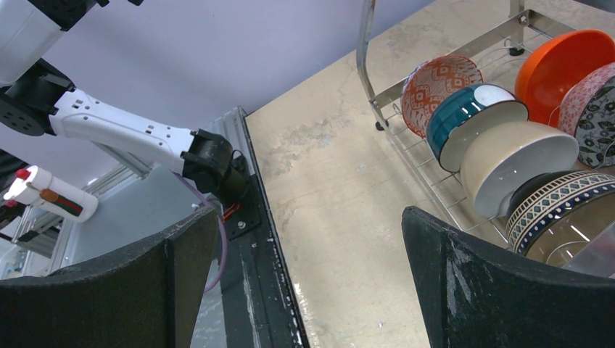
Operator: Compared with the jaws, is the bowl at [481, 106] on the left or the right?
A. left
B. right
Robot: B.
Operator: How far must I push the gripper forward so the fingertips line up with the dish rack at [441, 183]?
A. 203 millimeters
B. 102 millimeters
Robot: A.
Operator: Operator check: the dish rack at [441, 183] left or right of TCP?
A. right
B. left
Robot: A.
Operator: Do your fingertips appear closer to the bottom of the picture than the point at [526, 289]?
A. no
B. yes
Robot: A.
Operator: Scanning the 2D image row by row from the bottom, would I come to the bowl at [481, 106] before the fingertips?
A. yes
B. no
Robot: B.
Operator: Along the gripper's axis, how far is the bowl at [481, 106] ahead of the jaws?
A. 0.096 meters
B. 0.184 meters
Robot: B.
